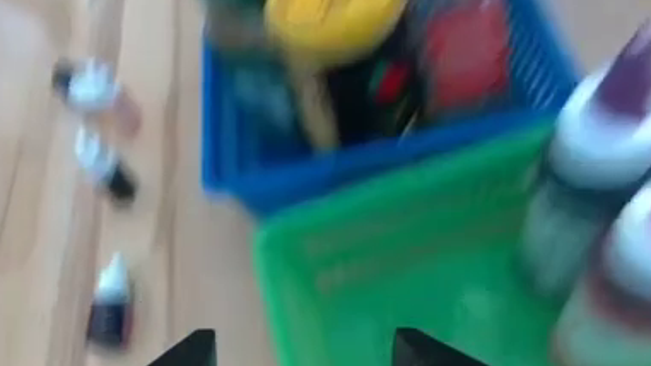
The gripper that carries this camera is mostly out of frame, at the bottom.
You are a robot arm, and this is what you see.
### Should the hand be moved left or right to match up with the white cap at (111, 293)?
left

### After going 0.1m forward, am I still short of the white cap at (111, 293)?
Yes.

